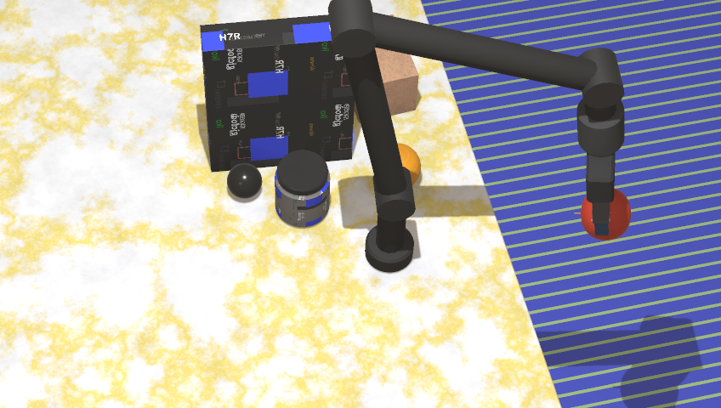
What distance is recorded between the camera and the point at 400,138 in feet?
9.037

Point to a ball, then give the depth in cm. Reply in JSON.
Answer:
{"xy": [244, 180], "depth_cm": 263.2}

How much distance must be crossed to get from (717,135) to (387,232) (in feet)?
4.626

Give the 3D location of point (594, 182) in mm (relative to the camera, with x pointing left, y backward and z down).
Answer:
(-340, -2394, -31)

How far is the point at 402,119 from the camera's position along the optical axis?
9.114 feet

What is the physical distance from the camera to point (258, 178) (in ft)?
8.673

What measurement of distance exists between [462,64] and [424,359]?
518 millimetres

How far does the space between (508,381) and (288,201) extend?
0.442 metres

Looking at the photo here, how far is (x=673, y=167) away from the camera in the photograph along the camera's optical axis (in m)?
3.653

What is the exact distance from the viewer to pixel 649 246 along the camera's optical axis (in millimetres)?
3531

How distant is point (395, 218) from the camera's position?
8.156 feet

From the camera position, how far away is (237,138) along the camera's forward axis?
2636mm

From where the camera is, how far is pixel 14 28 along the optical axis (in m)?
2.863

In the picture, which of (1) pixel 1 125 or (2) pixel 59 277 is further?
(1) pixel 1 125

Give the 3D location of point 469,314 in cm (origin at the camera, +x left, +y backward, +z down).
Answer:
(-17.0, -256.5, 17.1)

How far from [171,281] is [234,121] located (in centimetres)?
26.9

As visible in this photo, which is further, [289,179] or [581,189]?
[581,189]

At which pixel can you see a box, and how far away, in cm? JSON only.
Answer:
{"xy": [275, 92], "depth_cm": 255.3}

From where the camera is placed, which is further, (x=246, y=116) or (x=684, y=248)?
(x=684, y=248)
